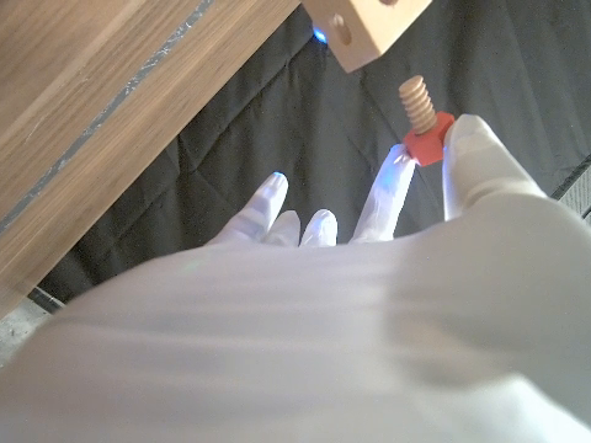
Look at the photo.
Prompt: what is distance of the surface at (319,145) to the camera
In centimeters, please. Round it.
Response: 62cm.

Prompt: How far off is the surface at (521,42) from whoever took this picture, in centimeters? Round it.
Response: 64cm.

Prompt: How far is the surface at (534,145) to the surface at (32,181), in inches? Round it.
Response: 41in.

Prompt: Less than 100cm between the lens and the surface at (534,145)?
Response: Yes.

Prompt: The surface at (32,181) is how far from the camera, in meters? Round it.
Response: 0.31m.

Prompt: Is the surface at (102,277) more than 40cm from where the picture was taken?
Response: Yes.

